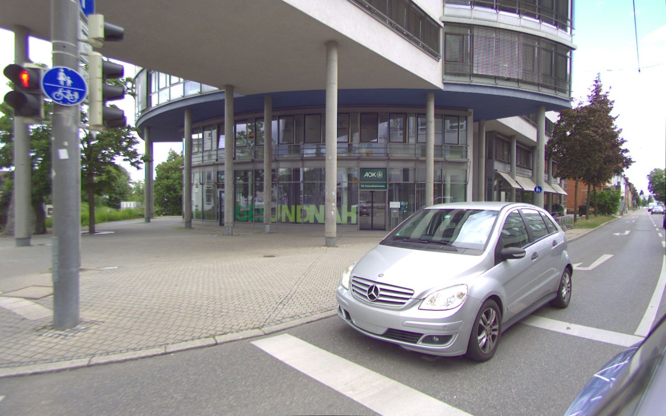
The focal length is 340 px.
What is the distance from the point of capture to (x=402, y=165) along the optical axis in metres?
19.6

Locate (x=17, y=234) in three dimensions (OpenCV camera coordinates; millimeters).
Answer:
(-9997, 936, 11058)

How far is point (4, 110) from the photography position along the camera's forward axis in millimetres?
13877

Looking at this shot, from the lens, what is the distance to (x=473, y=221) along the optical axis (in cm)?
605

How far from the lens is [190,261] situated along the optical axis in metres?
8.07

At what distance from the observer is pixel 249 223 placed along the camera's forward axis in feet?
70.3

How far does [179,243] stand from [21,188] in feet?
16.6

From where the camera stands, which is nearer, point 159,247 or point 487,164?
point 159,247

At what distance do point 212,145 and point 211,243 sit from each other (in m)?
12.5

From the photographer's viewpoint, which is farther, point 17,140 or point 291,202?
point 291,202

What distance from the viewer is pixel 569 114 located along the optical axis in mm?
24733

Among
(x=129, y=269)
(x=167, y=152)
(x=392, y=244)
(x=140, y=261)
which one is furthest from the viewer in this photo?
(x=167, y=152)

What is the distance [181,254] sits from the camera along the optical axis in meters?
9.35

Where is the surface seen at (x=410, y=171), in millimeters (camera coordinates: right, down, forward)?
(4799, -1822, 20224)

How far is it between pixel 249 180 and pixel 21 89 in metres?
18.6

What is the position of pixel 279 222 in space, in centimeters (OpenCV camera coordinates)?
(-357, 128, 2520)

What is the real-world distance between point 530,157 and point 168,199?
3949cm

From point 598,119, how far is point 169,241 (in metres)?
34.9

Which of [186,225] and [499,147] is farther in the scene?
[499,147]

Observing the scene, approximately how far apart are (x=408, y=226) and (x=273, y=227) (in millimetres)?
16229

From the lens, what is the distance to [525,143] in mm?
33735

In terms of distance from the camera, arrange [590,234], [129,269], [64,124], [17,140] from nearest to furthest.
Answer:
[129,269] → [17,140] → [64,124] → [590,234]

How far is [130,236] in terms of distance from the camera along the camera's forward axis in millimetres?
14910
